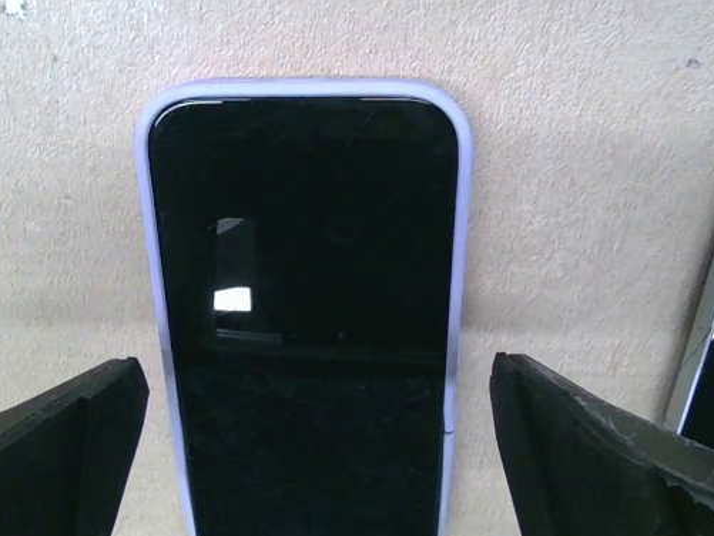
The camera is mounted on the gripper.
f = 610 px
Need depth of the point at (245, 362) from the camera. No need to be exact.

16 cm

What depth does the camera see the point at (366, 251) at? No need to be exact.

15 cm

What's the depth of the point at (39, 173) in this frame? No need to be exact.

15 cm

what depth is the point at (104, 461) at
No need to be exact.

12 cm

